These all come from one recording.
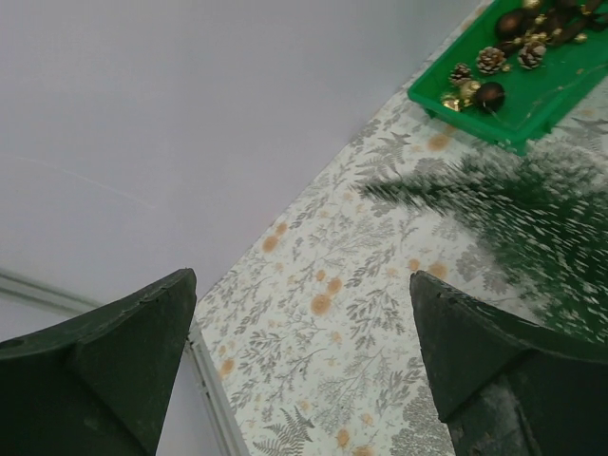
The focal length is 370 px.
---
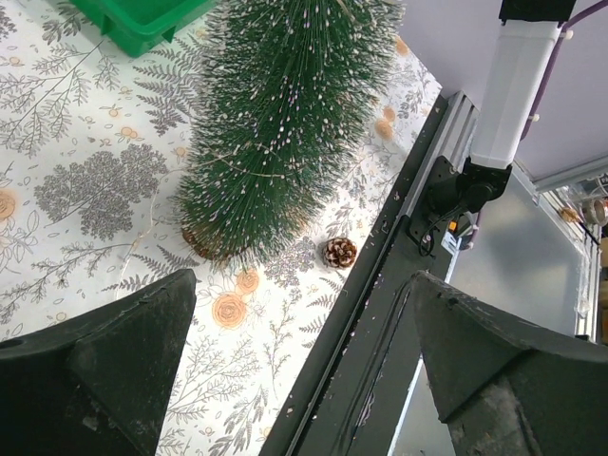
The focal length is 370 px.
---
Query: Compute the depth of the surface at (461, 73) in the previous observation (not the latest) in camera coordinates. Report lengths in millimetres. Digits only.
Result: 666
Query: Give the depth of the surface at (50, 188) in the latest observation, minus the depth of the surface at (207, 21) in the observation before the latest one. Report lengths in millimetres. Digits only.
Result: -191
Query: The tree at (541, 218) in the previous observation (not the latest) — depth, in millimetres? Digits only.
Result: 238
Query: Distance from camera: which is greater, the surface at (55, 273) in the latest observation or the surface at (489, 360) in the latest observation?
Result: surface at (55, 273) in the latest observation
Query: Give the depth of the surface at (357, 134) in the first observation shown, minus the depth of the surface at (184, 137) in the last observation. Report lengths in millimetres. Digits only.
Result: 355
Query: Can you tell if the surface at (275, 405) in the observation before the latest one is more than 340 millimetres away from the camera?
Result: Yes.
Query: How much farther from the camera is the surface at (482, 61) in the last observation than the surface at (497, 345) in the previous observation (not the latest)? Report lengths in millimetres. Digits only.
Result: 657
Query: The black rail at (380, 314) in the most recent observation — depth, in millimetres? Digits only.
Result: 525
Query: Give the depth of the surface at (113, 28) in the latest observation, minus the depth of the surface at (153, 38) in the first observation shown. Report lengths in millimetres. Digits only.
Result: -120
